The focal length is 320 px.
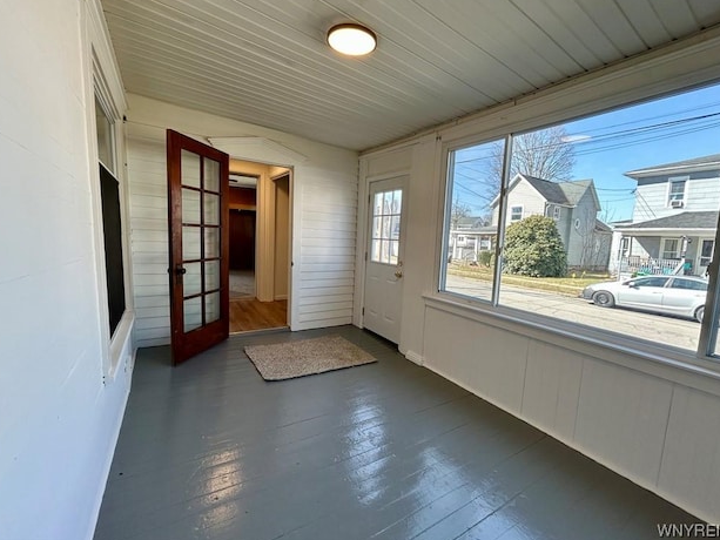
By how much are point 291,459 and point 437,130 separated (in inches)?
118

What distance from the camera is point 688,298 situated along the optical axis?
1.69 metres

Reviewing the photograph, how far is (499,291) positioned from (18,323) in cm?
273

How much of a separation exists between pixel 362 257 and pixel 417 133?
5.74ft

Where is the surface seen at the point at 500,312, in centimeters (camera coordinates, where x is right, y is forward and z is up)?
(114, 256, -34)

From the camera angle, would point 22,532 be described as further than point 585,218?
No

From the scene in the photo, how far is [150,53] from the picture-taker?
6.91ft

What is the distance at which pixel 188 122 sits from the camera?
3167mm

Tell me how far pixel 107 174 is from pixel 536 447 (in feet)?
11.1

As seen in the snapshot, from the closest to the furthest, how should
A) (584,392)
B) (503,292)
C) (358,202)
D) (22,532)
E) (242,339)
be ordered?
(22,532) < (584,392) < (503,292) < (242,339) < (358,202)

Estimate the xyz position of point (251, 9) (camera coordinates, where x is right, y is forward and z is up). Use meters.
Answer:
(-0.57, 1.62, 1.36)

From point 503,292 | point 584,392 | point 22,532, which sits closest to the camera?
point 22,532

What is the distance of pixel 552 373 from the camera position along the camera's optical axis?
2.20 metres

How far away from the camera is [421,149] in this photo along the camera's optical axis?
329 centimetres

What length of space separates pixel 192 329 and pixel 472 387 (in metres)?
2.72

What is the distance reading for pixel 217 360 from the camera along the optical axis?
10.2 feet

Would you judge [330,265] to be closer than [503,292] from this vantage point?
No

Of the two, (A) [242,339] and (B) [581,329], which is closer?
(B) [581,329]

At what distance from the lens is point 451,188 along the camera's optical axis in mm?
3052

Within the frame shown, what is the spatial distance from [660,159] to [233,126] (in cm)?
361

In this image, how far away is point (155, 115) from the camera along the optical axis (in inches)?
118

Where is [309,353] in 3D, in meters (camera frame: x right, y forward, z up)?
(-0.54, 3.38, -0.89)

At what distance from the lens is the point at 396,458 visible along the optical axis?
1.91 m
